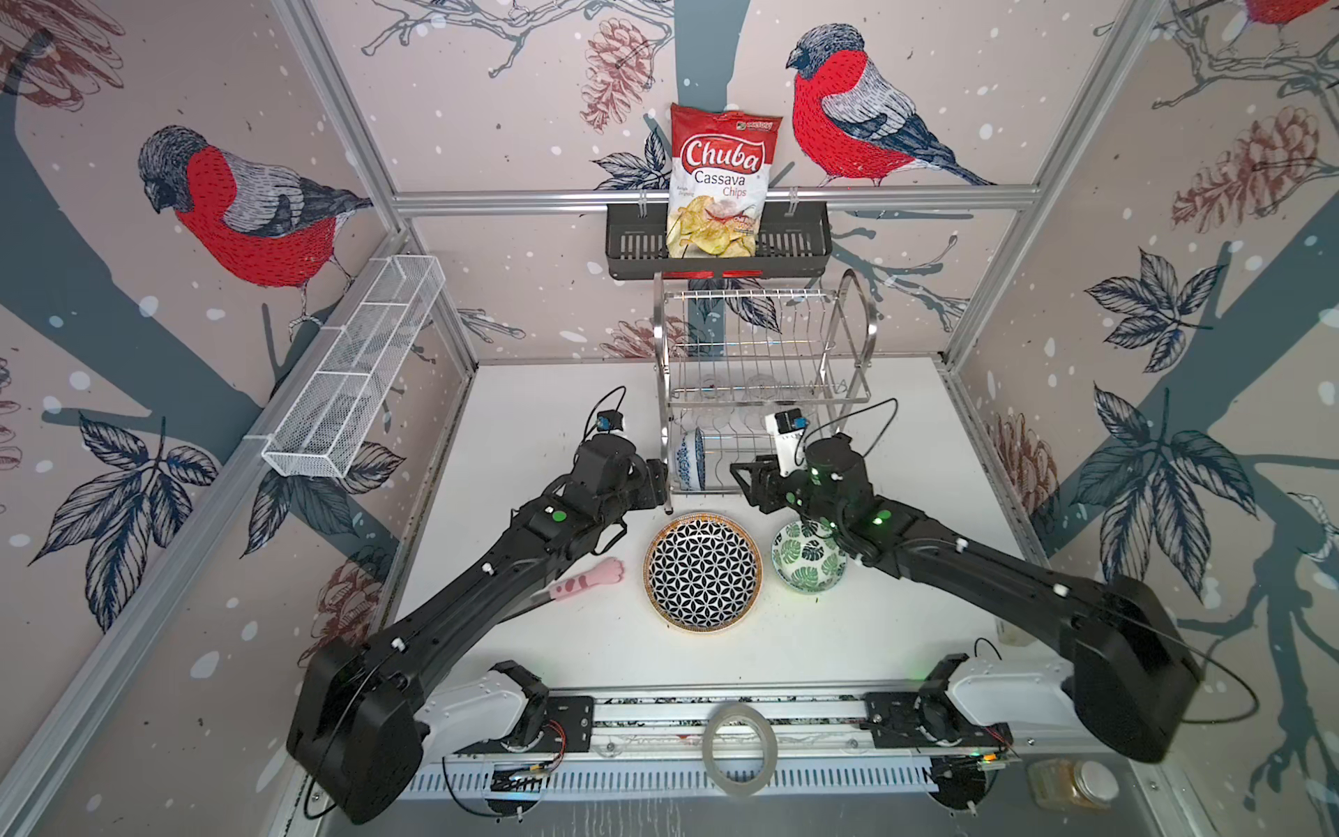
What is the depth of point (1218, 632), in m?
0.648
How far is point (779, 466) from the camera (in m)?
0.717
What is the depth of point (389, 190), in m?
0.925
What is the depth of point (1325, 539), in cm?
53.7
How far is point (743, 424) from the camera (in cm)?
105.2
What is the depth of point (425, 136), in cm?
89.2
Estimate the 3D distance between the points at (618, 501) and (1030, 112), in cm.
94.2
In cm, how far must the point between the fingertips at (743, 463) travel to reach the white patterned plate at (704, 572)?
21.2
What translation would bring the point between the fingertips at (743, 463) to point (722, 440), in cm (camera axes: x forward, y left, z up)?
20.1, 1.9, 2.2
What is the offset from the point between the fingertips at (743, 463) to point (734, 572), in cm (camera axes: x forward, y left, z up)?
5.6, 0.8, -19.5
